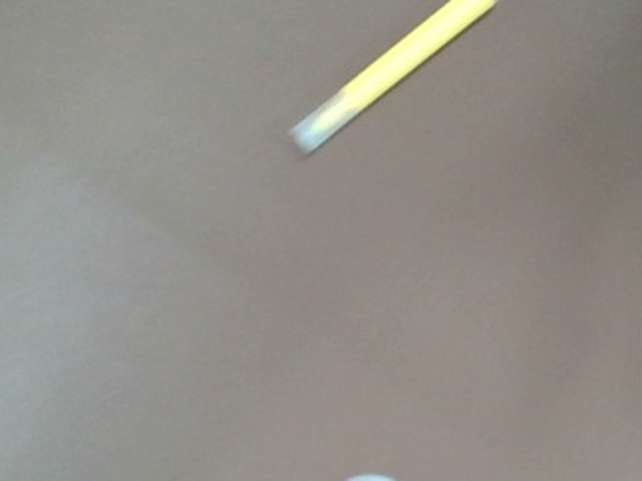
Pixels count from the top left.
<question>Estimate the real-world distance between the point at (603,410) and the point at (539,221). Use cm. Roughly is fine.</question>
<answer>Approx. 13 centimeters</answer>
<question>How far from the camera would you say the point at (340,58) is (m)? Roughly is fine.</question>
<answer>Approx. 0.43 meters</answer>
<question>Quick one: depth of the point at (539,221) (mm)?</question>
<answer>Approx. 439 millimeters</answer>
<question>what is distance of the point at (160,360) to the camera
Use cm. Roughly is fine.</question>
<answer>Approx. 46 centimeters</answer>
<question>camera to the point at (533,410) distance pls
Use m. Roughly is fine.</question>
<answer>Approx. 0.46 meters</answer>
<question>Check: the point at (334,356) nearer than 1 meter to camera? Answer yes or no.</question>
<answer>Yes</answer>
